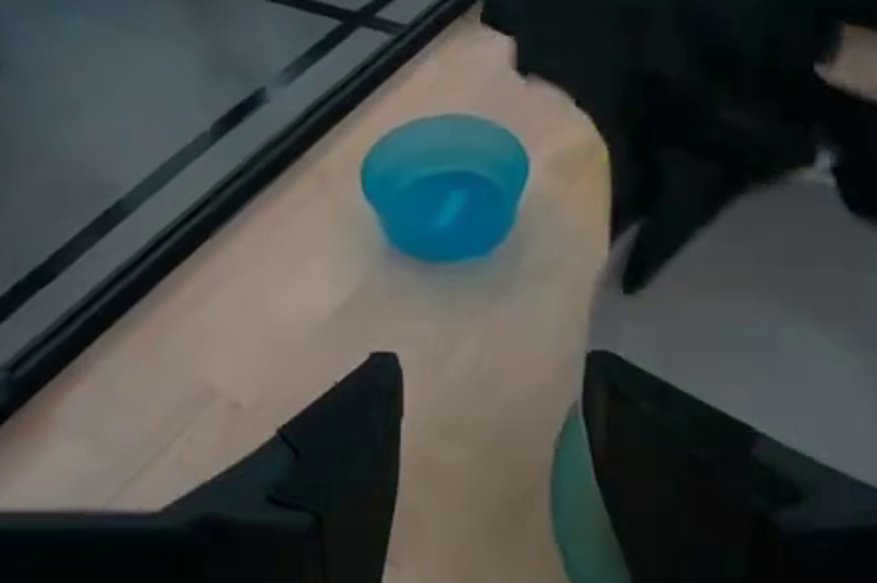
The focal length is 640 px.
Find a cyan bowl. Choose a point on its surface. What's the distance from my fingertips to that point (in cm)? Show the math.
Where the fingertips would meet: pixel (497, 384), depth ~ 11.0 cm
Cyan bowl: pixel (443, 187), depth ~ 50.2 cm
Ahead = object depth - fingertip depth = 50.2 - 11.0 = 39.2 cm
Right of the fingertips ~ -0.6 cm
Down from the fingertips ~ -8.5 cm
Straight-line distance = sqrt(ahead**2 + right**2 + down**2) = sqrt(39.2**2 + (-0.6)**2 + (-8.5)**2) = 40.1 cm
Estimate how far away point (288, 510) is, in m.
0.058
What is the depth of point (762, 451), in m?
0.070
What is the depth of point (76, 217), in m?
1.663
